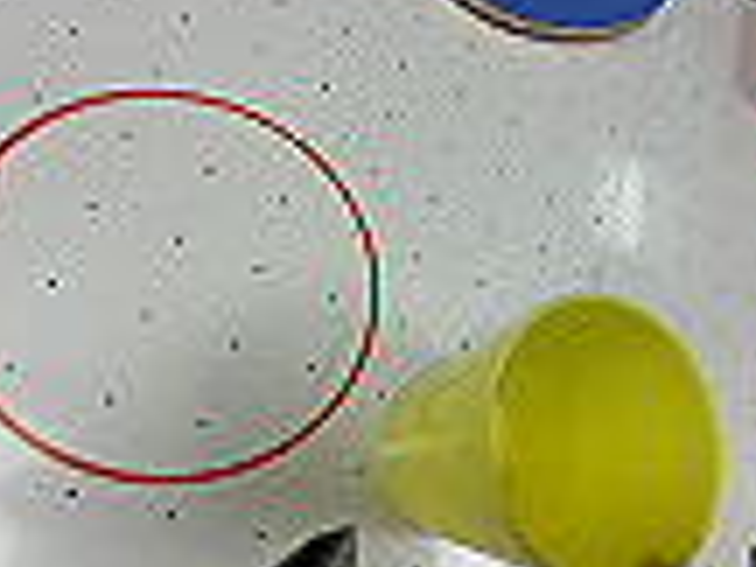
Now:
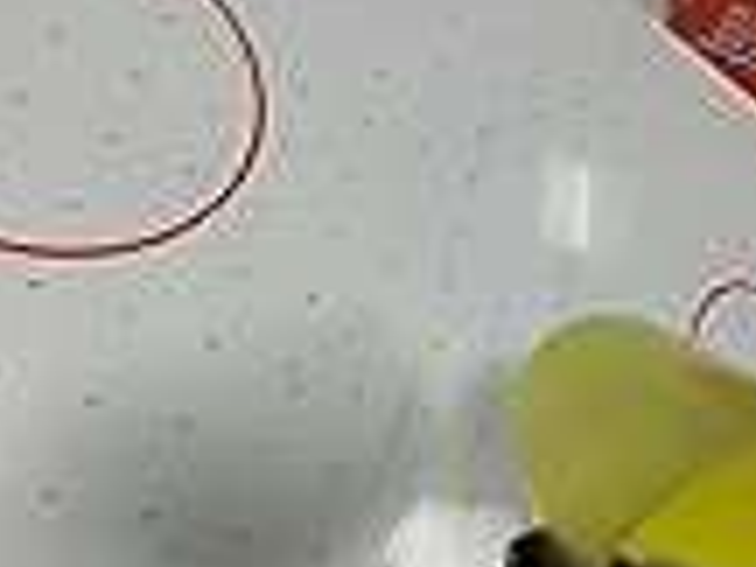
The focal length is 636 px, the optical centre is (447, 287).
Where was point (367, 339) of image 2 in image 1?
hidden
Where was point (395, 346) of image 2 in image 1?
hidden
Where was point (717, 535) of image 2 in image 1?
out of view
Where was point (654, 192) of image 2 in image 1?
out of view
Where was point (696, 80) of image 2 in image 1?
out of view
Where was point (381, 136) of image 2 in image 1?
[492, 296]
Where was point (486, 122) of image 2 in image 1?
[594, 261]
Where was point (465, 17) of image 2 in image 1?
[568, 146]
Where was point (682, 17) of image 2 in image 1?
out of view
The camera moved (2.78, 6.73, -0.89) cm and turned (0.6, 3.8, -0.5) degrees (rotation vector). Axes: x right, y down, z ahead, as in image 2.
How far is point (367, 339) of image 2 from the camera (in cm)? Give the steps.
In image 1: hidden, so can't triangulate
Estimated depth ≈ 22.7 cm
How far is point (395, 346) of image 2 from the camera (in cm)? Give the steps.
In image 1: hidden, so can't triangulate
Estimated depth ≈ 23.1 cm
